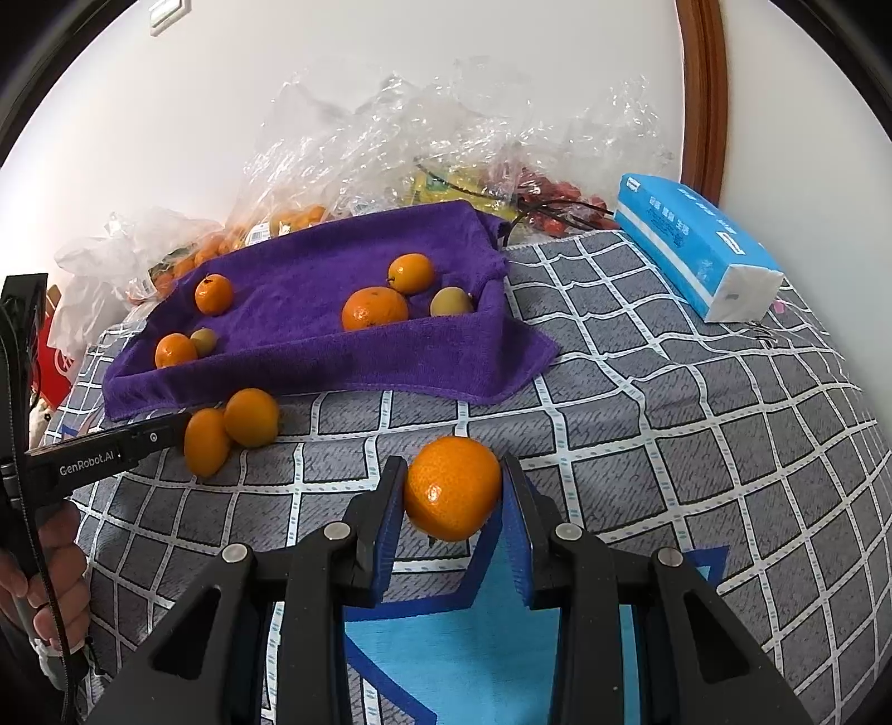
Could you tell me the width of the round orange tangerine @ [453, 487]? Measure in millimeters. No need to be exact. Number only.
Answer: 31
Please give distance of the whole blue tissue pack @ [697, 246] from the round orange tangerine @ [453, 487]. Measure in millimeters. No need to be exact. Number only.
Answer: 234
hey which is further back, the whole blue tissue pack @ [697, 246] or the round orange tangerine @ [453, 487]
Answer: whole blue tissue pack
